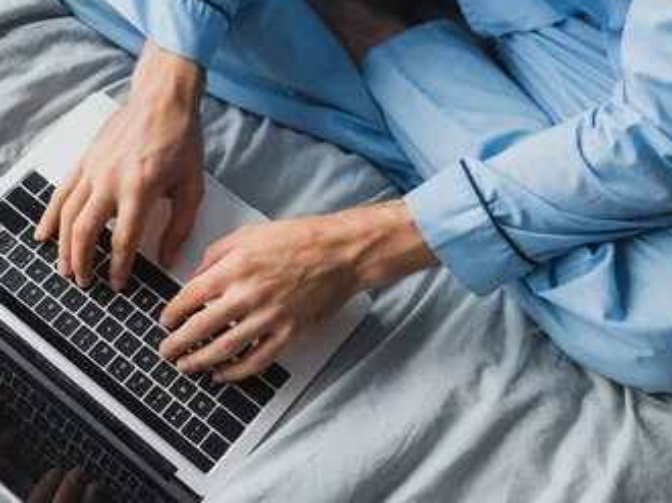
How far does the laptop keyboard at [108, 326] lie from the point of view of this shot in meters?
I'd say 1.38 metres.
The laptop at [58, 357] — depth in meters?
The depth is 1.37 metres.
